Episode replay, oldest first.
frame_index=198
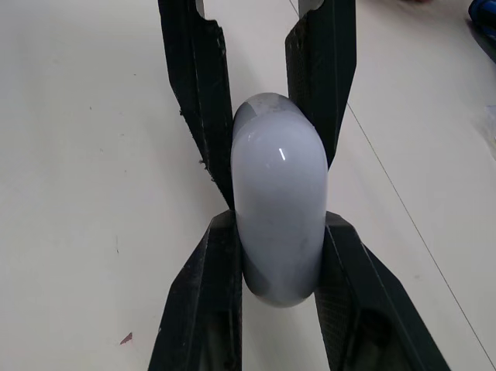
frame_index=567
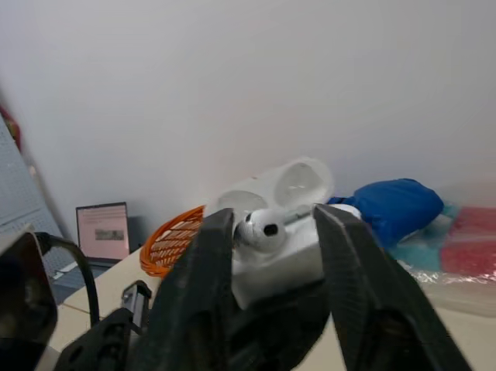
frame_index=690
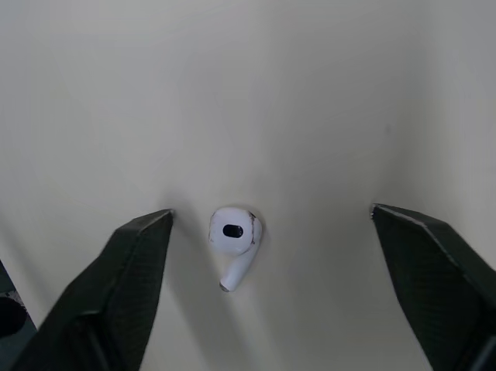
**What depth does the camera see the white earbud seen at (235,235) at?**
97 millimeters.

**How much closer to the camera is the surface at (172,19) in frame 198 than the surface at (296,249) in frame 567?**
28 millimeters.

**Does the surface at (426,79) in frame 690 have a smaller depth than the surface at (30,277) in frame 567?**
Yes.

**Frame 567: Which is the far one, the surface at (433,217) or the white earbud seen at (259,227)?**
The surface at (433,217).

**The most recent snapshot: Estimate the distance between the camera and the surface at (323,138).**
91 millimeters.

